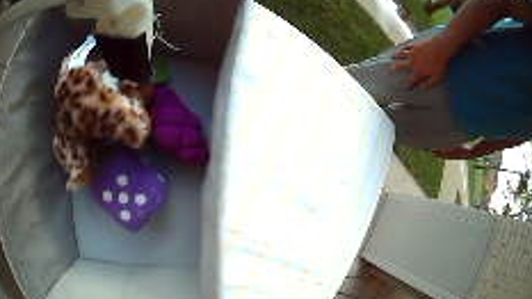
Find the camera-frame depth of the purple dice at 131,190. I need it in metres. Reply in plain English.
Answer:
In camera coordinates, the purple dice at 131,190 has a depth of 0.15 m.
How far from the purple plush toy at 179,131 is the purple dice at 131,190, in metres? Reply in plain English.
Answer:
Between the purple dice at 131,190 and the purple plush toy at 179,131, the distance is 0.08 m.
